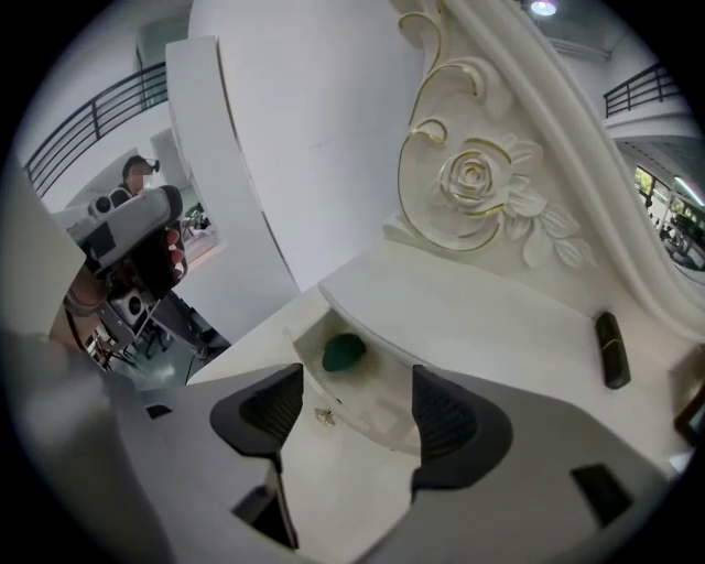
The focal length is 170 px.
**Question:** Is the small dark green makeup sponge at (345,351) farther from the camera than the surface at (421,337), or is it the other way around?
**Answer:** small dark green makeup sponge at (345,351)

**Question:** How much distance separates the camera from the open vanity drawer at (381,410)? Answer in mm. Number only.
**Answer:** 152

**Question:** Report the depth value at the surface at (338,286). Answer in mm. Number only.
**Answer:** 193

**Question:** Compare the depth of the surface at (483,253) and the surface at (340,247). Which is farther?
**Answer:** surface at (340,247)

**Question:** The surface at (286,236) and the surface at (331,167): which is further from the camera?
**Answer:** surface at (286,236)

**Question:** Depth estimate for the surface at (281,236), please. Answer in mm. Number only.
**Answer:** 829

